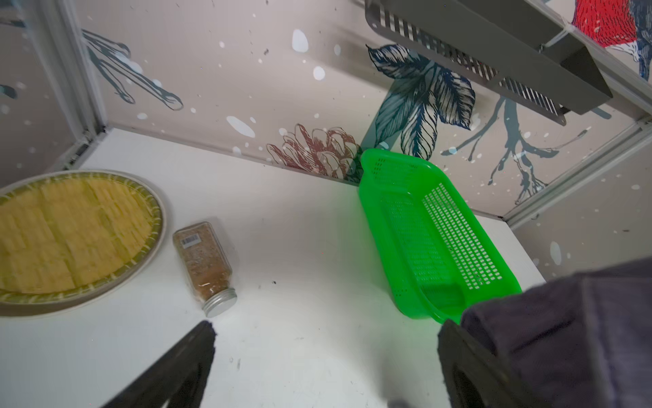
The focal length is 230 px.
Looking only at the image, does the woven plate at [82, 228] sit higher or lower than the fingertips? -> Higher.
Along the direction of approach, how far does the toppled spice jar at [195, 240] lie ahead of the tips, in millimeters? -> Roughly 192 millimeters.
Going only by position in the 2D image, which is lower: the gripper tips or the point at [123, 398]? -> The point at [123, 398].
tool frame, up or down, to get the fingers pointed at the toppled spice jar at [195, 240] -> Down.
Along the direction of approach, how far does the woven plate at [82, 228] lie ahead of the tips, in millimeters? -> Roughly 194 millimeters.
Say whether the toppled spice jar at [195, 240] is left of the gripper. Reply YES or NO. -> YES.
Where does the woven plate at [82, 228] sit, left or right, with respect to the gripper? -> Left.
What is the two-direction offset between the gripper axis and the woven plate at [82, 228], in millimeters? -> 323 millimeters left / 82 millimeters down.
